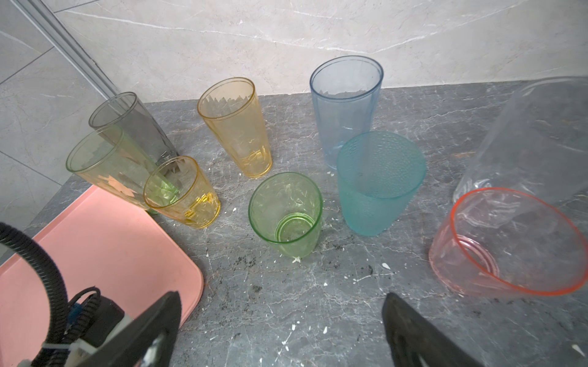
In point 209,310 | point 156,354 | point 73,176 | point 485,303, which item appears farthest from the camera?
point 73,176

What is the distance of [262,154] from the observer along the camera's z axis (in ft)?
1.100

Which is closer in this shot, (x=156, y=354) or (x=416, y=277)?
(x=156, y=354)

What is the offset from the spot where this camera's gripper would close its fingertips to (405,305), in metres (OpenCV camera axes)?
(0.052, -0.004, -0.010)

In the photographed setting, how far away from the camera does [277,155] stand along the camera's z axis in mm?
393

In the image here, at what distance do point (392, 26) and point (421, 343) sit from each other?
451 millimetres

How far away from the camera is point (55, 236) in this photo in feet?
1.357

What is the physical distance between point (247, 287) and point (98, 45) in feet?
2.279

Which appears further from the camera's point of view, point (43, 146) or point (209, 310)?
point (43, 146)

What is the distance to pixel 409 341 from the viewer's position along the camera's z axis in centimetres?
7.9

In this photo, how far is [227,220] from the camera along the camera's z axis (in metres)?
0.341

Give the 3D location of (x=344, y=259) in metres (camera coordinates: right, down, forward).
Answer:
(0.082, 0.094, 0.268)

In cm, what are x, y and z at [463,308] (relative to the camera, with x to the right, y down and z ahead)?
(19.3, 12.4, 21.7)

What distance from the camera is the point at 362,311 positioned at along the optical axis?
0.234 m

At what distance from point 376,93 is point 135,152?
33.5 cm

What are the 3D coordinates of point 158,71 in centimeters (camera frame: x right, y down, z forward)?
(-33.0, -28.5, 55.7)

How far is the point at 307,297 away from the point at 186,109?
0.525 metres

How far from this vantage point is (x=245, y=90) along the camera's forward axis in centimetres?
30.0

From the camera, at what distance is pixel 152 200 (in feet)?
0.945

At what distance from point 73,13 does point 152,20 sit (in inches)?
8.29

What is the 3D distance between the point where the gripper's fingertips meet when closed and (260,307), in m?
0.192

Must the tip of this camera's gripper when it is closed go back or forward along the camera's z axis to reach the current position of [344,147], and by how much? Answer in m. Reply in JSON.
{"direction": "forward", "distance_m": 0.128}

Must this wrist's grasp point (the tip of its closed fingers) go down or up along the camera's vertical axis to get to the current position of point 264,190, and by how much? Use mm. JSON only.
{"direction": "up", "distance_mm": 42}

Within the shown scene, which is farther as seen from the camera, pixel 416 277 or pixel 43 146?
pixel 43 146

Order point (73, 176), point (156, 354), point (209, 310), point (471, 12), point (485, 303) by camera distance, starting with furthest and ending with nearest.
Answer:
point (73, 176), point (471, 12), point (209, 310), point (485, 303), point (156, 354)

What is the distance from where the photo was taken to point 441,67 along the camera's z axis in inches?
15.48

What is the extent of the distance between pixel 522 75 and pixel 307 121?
1.280ft
